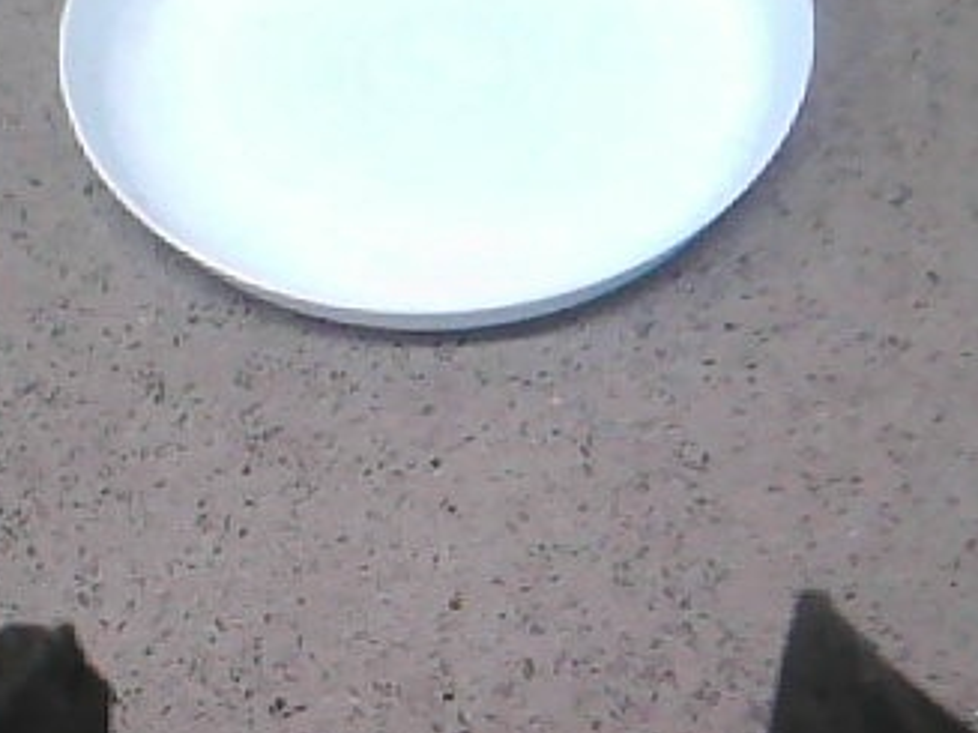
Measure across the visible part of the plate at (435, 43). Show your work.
True size ≈ 18.2 cm
Edge pixels: (61, 53), (812, 53)
Size in pixels = 812 − 61 = 751 px
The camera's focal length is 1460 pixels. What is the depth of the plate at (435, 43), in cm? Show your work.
Distance = focal length × true size / size in pixels = 1460 × 18.2 / 751 = 35.4 cm
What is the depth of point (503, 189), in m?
0.356
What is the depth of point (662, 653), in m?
0.290
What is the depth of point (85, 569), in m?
0.305
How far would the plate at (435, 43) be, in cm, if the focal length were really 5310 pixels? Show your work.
Distance = focal length × true size / size in pixels = 5310 × 18.2 / 751 = 128.7 cm
